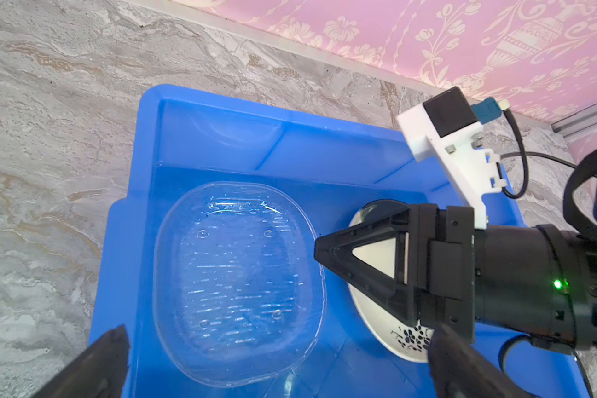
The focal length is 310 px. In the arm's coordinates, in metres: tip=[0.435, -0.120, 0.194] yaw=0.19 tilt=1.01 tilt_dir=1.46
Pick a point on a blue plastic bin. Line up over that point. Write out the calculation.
Blue plastic bin: at (353, 396)
Going straight down, the gripper lands at: (184, 338)
Gap right in the picture ≈ 0.150 m
Gap up in the picture ≈ -0.043 m
Picture right, in the arm's axes = (cos(yaw), sin(yaw)) = (cos(0.19), sin(0.19)) = (0.982, 0.189)
Picture up, in the arm's axes = (-sin(yaw), cos(yaw)) = (-0.189, 0.982)
Move = gap right * picture right + gap up * picture up = 0.150 * (0.982, 0.189) + (-0.043) * (-0.189, 0.982) = (0.155, -0.014) m
New position = tip + move = (0.435, -0.120) + (0.155, -0.014) = (0.590, -0.134) m
Distance to move = sqrt(0.155^2 + (-0.014)^2) = 0.156 m
Lined up before moving (within 0.02 m)? 0.156 >= 0.02, so no
